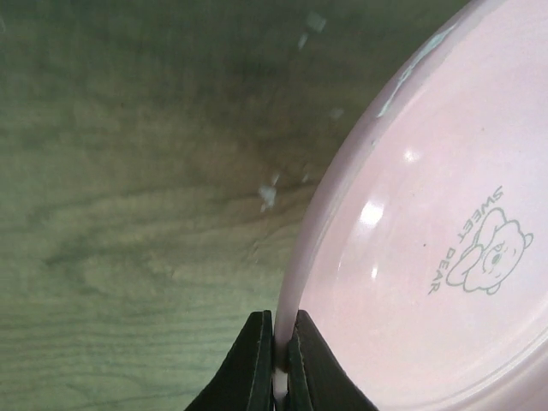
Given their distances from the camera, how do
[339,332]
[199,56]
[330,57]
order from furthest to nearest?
1. [330,57]
2. [199,56]
3. [339,332]

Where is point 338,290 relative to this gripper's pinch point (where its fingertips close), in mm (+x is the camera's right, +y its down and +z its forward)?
(18, -9, 9)

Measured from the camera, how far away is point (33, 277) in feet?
0.679

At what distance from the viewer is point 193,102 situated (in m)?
0.233

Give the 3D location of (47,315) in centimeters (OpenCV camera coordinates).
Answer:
(-14.6, 6.8, 21.0)

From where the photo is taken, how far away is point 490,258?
0.424ft

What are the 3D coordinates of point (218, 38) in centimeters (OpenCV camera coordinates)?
(-4.2, -12.1, 23.6)

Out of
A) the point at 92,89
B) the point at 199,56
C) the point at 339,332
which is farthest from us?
the point at 199,56

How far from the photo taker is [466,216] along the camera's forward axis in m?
0.115

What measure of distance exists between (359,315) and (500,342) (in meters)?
0.092

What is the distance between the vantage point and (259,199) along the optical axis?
25.1cm

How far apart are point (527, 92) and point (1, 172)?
262 millimetres

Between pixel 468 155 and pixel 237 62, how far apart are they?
186 millimetres

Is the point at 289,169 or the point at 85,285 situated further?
the point at 289,169

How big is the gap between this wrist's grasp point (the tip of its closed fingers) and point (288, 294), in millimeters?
22

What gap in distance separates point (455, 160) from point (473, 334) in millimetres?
85

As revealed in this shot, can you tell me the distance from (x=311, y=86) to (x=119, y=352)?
0.236m

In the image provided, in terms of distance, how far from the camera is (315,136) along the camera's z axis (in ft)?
0.864

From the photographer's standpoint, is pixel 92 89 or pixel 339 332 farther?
pixel 92 89

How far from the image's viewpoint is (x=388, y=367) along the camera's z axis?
12.7 centimetres

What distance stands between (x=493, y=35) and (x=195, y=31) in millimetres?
199

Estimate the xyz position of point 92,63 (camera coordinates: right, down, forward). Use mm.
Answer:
(-118, -92, 212)

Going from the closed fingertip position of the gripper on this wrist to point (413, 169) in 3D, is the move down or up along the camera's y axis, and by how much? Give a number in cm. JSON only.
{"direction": "up", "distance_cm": 4.6}

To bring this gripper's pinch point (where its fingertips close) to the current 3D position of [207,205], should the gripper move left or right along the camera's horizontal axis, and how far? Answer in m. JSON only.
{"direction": "left", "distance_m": 0.050}

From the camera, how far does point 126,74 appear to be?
8.61 inches

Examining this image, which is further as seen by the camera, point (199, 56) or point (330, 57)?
point (330, 57)

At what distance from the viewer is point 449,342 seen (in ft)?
0.453
